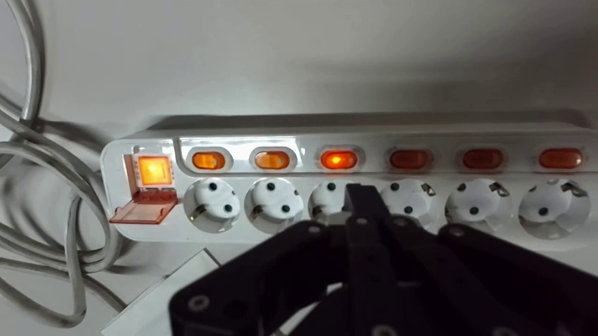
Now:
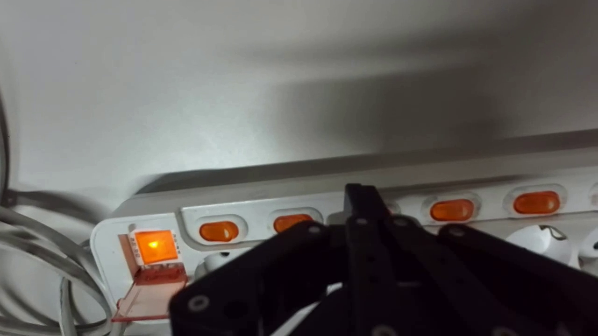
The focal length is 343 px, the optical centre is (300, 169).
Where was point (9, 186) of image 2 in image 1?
[39, 115]
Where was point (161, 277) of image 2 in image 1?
[155, 199]
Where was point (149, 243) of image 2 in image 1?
[149, 167]
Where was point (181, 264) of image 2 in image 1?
[174, 189]
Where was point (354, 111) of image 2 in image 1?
[337, 73]
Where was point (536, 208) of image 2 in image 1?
[483, 164]
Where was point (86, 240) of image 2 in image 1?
[97, 170]
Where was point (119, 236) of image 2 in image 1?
[125, 156]
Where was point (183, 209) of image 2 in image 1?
[180, 138]
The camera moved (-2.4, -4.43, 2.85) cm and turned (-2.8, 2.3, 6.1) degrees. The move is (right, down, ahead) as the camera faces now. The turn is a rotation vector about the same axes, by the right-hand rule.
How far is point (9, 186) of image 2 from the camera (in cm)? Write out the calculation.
Match in image 1: (39, 115)
Lens distortion: small
With the camera's turn undone = (39, 115) rotated by (2.8, -2.3, -6.1) degrees = (9, 126)
Parallax in y = 126 - 186 = -60 px
Pixels from centre = 126 - 169 = -43 px
Depth = (focal length * move down - pixels from centre * move ahead) / parallax = (343 * (-4.43) - (-43) * 2.85) / (-60) = (-1519.49 - (-122.55)) / (-60) = -1396.94 / (-60) = 23.3 cm
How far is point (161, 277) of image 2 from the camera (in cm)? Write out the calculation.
Match in image 1: (155, 199)
Lens distortion: small
With the camera's turn undone = (155, 199) rotated by (2.8, -2.3, -6.1) degrees = (142, 199)
Parallax in y = 199 - 277 = -78 px
Pixels from centre = 199 - 169 = 30 px
Depth = (focal length * move down - pixels from centre * move ahead) / parallax = (343 * (-4.43) - 30 * 2.85) / (-78) = (-1519.49 - 85.5) / (-78) = -1604.99 / (-78) = 20.6 cm
